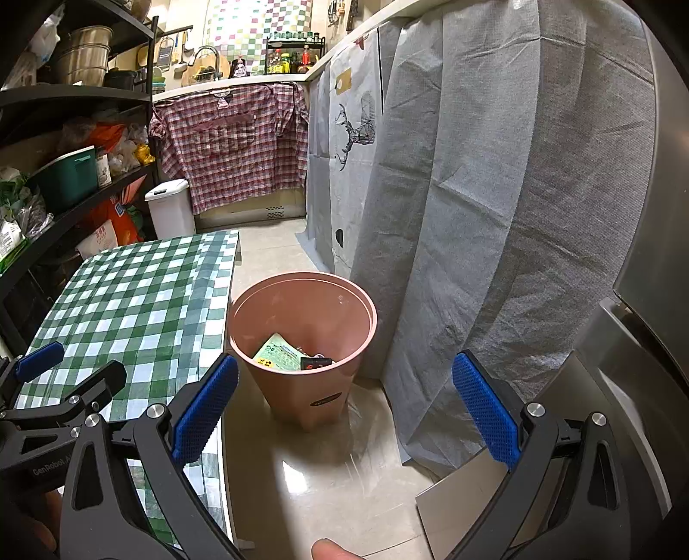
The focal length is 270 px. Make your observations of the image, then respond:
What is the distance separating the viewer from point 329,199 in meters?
0.84

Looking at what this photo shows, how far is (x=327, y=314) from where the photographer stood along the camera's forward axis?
0.55m

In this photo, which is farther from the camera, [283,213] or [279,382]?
[283,213]

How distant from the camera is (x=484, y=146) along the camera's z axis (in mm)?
233

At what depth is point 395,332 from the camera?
0.52 metres

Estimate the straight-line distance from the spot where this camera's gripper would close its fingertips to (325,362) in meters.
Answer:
0.37

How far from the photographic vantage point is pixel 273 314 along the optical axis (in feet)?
1.74

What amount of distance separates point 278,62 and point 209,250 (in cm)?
154.7

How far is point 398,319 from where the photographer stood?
0.51 metres

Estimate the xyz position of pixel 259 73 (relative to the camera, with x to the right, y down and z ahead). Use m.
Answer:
(-0.580, -1.420, 1.313)

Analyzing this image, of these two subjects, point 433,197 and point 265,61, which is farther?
point 265,61

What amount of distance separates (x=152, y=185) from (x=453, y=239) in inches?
55.51

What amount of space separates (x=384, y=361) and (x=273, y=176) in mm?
1091

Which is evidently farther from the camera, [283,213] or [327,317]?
[283,213]

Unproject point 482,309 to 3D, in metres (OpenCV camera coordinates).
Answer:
(0.149, 0.030, 0.258)

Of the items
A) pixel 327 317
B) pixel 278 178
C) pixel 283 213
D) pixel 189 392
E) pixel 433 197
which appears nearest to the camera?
pixel 189 392

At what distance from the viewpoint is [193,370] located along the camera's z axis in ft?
0.89

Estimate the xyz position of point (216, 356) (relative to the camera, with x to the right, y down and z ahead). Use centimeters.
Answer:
(-16.2, 9.3, 29.8)

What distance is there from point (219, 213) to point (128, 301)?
1.09 metres

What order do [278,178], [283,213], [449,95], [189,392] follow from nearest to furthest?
[189,392], [449,95], [278,178], [283,213]

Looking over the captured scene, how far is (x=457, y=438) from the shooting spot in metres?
0.32

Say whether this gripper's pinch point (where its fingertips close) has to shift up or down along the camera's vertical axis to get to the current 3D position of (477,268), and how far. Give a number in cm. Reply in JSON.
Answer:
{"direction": "up", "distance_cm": 5.2}

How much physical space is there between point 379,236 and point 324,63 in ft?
2.52

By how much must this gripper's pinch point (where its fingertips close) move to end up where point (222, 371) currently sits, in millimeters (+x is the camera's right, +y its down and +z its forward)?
(-51, 0, -34)

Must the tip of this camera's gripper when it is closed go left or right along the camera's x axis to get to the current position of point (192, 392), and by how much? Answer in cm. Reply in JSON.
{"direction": "left", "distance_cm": 5.6}

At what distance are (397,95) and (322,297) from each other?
1.336 feet

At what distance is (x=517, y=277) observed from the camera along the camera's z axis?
21.7 centimetres
